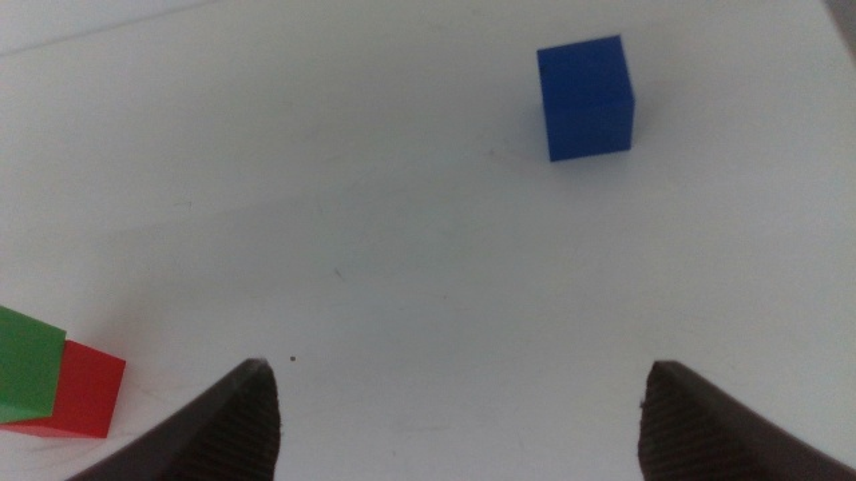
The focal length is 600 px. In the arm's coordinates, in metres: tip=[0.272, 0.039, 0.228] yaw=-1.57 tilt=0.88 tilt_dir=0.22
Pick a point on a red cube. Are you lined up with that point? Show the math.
Red cube: pixel (90, 368)
Spot straight below the gripper: below the image
Gap right in the image ≈ -0.272 m
Gap up in the image ≈ 0.080 m
Image right, in the arm's axes = (cos(yaw), sin(yaw)) = (cos(-1.57), sin(-1.57)) = (0.001, -1.000)
Image up, in the arm's axes = (-sin(yaw), cos(yaw)) = (1.000, 0.001)
Move = gap right · image right + gap up · image up = -0.272 · (0.001, -1.000) + 0.080 · (1.000, 0.001) = (0.080, 0.272) m
Goal = tip + move = (0.272, 0.039) + (0.080, 0.272) = (0.352, 0.311) m
Length of the move = √(0.080² + 0.272²) = 0.284 m
Lined up (within 0.02 m)? 0.284 ≥ 0.02, so no
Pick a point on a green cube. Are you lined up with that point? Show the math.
Green cube: pixel (31, 338)
Spot straight below the gripper: below the image
Gap right in the image ≈ -0.267 m
Gap up in the image ≈ 0.081 m
Image right, in the arm's axes = (cos(yaw), sin(yaw)) = (cos(-1.57), sin(-1.57)) = (0.001, -1.000)
Image up, in the arm's axes = (-sin(yaw), cos(yaw)) = (1.000, 0.001)
Move = gap right · image right + gap up · image up = -0.267 · (0.001, -1.000) + 0.081 · (1.000, 0.001) = (0.081, 0.267) m
Goal = tip + move = (0.272, 0.039) + (0.081, 0.267) = (0.353, 0.306) m
Length of the move = √(0.081² + 0.267²) = 0.279 m
Lined up (within 0.02 m)? 0.279 ≥ 0.02, so no
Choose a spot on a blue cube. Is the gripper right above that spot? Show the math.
Blue cube: pixel (586, 91)
Spot straight below the gripper: below the image
Gap right in the image ≈ 0.045 m
Gap up in the image ≈ 0.221 m
Image right, in the arm's axes = (cos(yaw), sin(yaw)) = (cos(-1.57), sin(-1.57)) = (0.001, -1.000)
Image up, in the arm's axes = (-sin(yaw), cos(yaw)) = (1.000, 0.001)
Move = gap right · image right + gap up · image up = 0.045 · (0.001, -1.000) + 0.221 · (1.000, 0.001) = (0.221, -0.045) m
Goal = tip + move = (0.272, 0.039) + (0.221, -0.045) = (0.493, -0.006) m
Length of the move = √(0.221² + (-0.045)²) = 0.226 m
Lined up (within 0.02 m)? 0.226 ≥ 0.02, so no
